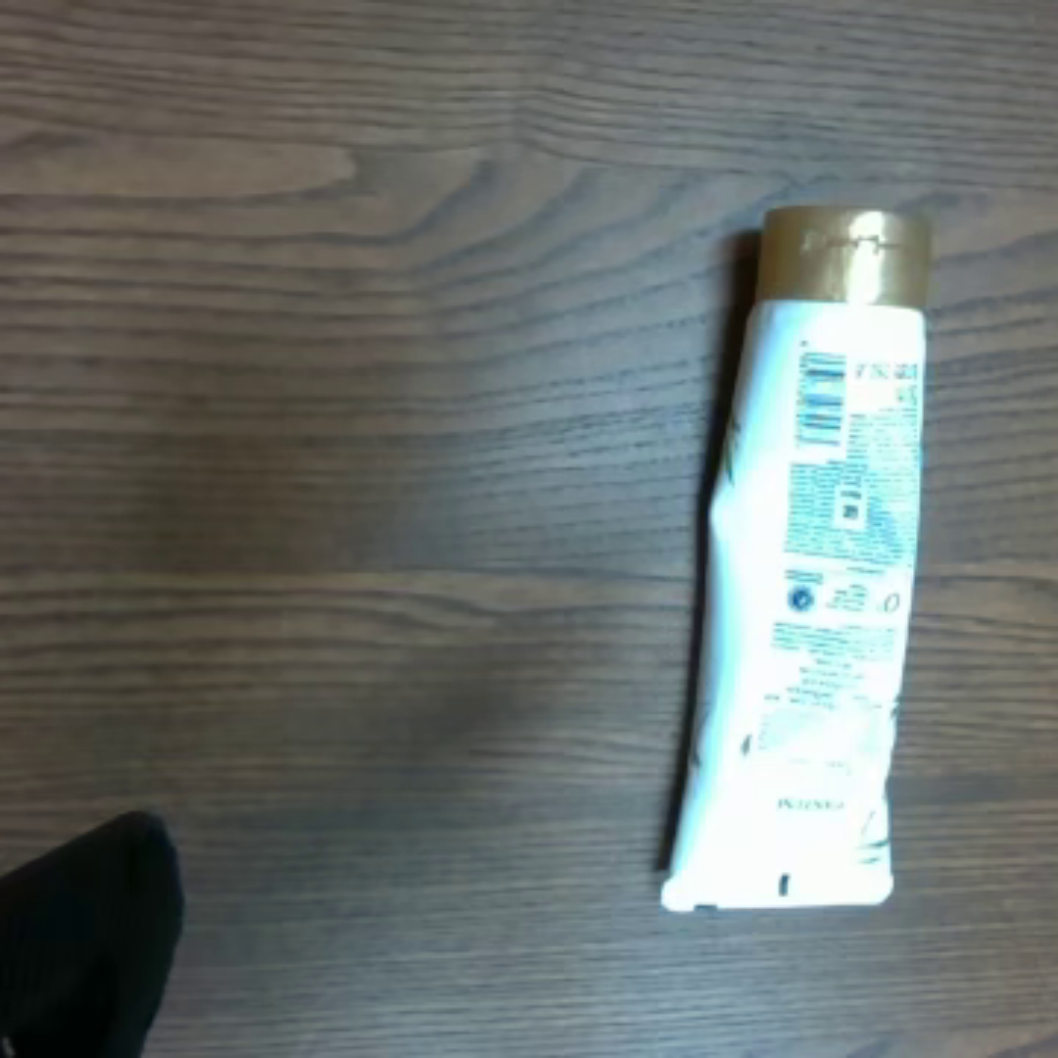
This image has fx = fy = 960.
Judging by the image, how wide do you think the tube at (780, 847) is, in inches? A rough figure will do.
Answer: 2 in
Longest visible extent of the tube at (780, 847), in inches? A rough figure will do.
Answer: 8 in end to end.
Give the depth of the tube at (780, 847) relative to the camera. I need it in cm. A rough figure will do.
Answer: Somewhere near 29 cm.
